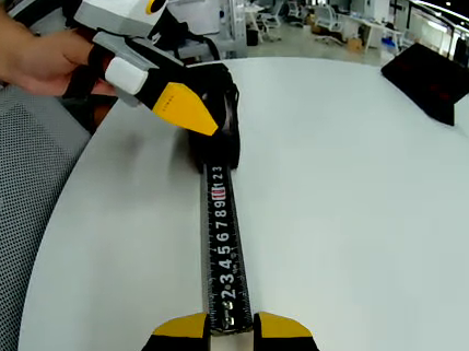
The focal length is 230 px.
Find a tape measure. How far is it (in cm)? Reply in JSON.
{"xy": [227, 291], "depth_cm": 12.1}
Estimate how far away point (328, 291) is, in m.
0.140
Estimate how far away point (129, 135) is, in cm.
27.7
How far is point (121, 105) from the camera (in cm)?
35.0
